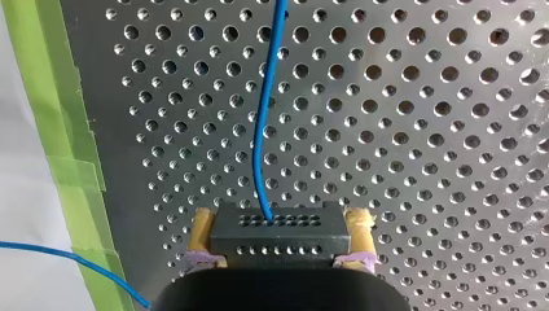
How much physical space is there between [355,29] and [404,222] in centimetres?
13.4

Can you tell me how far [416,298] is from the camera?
301 millimetres

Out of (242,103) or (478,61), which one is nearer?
(478,61)

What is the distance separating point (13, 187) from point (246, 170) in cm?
19.8

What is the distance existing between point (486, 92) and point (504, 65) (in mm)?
16

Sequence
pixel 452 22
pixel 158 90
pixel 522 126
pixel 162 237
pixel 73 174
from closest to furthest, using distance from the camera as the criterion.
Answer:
pixel 452 22 < pixel 522 126 < pixel 158 90 < pixel 73 174 < pixel 162 237

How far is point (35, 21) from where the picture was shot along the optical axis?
9.24 inches

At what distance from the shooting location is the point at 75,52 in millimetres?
241

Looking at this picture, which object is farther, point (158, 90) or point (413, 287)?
point (413, 287)

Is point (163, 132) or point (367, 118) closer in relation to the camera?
point (367, 118)

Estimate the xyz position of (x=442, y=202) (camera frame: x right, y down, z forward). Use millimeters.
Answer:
(107, 23, 253)

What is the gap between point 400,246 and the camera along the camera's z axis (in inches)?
10.94

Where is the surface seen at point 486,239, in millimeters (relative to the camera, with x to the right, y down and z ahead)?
(141, 49, 262)

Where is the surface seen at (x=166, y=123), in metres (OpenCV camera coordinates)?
(-0.072, -0.028, 0.257)

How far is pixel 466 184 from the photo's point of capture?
243mm

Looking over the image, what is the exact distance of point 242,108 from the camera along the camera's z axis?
0.241m

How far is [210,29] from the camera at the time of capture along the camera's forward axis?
0.219 meters

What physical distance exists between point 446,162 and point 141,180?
20.8 cm

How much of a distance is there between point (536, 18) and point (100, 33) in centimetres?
23.5

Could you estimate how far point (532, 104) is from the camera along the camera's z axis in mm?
211

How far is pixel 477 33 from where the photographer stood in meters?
0.198

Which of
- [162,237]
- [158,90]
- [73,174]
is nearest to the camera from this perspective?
[158,90]
